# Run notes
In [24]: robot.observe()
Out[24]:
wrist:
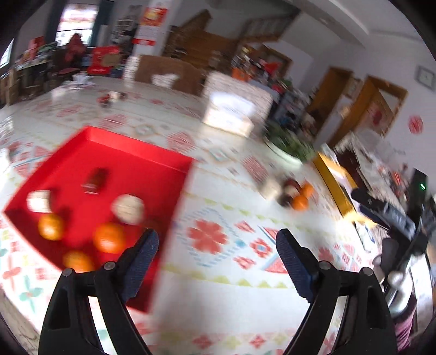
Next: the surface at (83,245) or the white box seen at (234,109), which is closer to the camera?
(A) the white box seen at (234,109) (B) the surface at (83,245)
(B) the surface at (83,245)
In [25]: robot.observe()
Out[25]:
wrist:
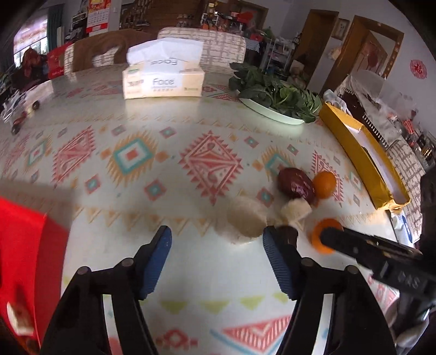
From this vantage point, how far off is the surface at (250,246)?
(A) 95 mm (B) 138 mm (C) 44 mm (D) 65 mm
(B) 138 mm
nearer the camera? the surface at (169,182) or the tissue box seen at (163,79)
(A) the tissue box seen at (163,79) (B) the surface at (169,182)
(B) the surface at (169,182)
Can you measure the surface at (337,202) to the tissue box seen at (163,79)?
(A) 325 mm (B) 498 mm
(A) 325 mm
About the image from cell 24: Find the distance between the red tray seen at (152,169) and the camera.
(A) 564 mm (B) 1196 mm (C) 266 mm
(C) 266 mm
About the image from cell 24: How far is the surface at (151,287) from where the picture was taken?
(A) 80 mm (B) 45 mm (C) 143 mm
(C) 143 mm
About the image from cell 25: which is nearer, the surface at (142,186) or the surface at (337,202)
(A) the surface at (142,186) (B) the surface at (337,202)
(A) the surface at (142,186)
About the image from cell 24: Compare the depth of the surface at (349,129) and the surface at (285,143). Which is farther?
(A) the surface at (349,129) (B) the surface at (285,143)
(A) the surface at (349,129)
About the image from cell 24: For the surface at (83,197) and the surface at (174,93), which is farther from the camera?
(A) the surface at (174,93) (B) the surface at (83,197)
(A) the surface at (174,93)
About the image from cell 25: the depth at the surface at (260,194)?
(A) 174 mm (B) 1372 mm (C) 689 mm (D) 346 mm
(A) 174 mm
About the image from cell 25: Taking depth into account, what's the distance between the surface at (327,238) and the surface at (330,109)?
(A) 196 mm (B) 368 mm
(B) 368 mm
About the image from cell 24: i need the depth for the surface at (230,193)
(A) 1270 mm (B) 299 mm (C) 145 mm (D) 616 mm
(B) 299 mm
